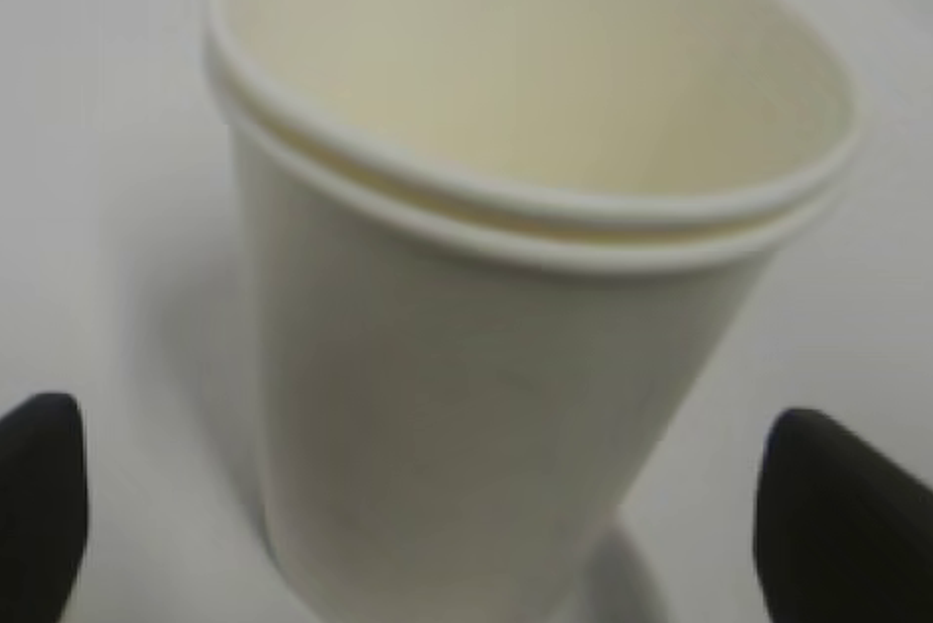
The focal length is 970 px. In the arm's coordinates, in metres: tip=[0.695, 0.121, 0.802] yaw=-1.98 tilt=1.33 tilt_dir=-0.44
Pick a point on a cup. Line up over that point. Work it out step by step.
Cup: pixel (530, 135)
Spot straight below the gripper: (405, 589)
Gap right in the image ~ 0.013 m
Gap up in the image ~ 0.045 m
Image right, in the arm's axes = (cos(yaw), sin(yaw)) = (cos(-1.98), sin(-1.98)) = (-0.398, -0.917)
Image up, in the arm's axes = (-sin(yaw), cos(yaw)) = (0.917, -0.398)
Move = gap right * image right + gap up * image up = 0.013 * (-0.398, -0.917) + 0.045 * (0.917, -0.398) = (0.036, -0.030) m
Target = tip + move = (0.695, 0.121) + (0.036, -0.030) = (0.731, 0.091) m
Distance to move = sqrt(0.036**2 + (-0.030)**2) = 0.047 m
Already lined up (within 0.02 m)? 0.047 >= 0.02, so no
